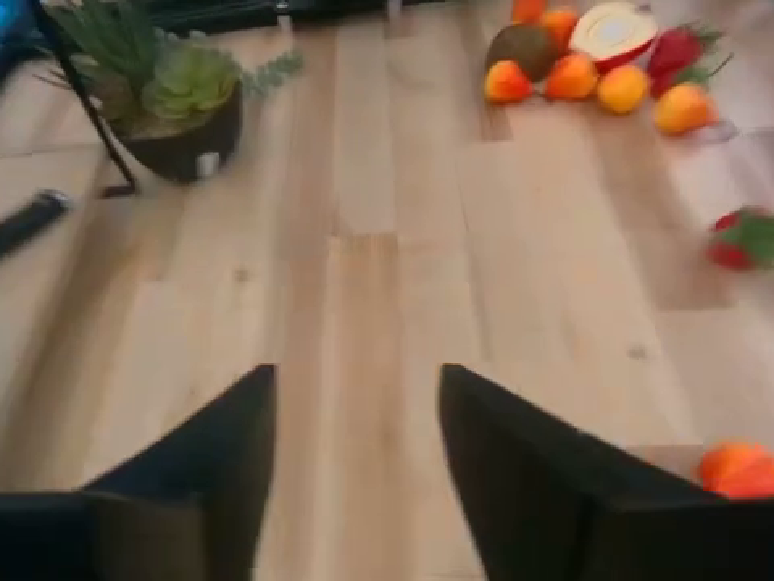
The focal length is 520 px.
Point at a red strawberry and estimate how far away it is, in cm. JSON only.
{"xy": [752, 241], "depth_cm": 26.8}
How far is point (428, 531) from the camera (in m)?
0.238
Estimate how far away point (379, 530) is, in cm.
24.2
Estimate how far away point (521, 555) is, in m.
0.072
